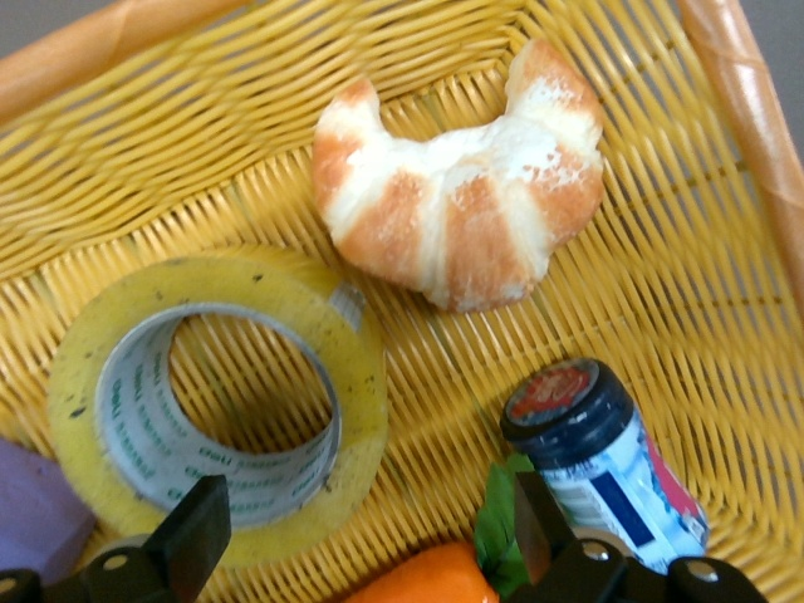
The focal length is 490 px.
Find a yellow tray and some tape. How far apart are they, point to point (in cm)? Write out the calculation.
Yellow tray: pixel (157, 119), depth ≈ 15.0 cm
Tape: pixel (130, 451), depth ≈ 17.3 cm
Offset in the image plane ≈ 11.3 cm
Depth offset = 17.3 - 15.0 = 2.3 cm
Distance = √(offset in the image plane² + depth offset²) = √(11.3² + 2.3²) = 11.5 cm
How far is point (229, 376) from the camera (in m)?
0.213
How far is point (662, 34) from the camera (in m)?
0.140
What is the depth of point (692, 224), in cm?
16.7
